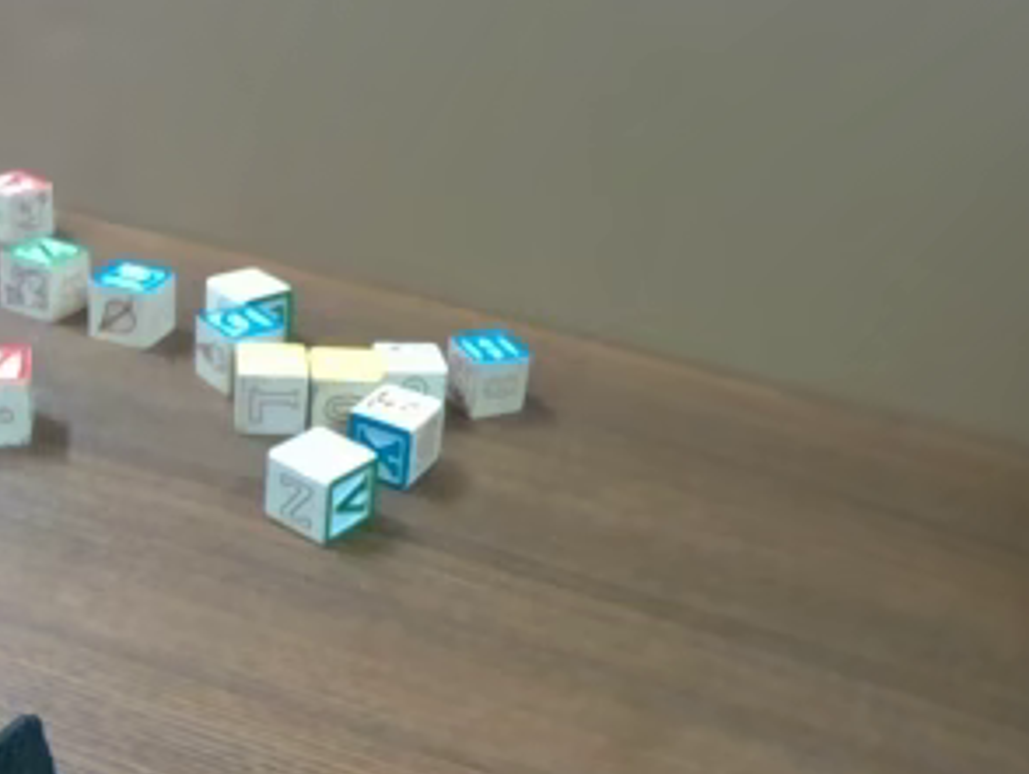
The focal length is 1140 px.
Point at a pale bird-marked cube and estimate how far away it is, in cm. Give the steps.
Location: (320, 478)
Edge pixels: (322, 429), (322, 541)
Apparent size = 541 - 429 = 112 px
True size ≈ 4.3 cm
Depth = focal length * true size / apparent size = 1140 * 4.3 / 112 = 43.8 cm
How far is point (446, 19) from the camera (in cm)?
60.1
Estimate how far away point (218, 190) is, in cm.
66.7
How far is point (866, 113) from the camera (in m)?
0.58
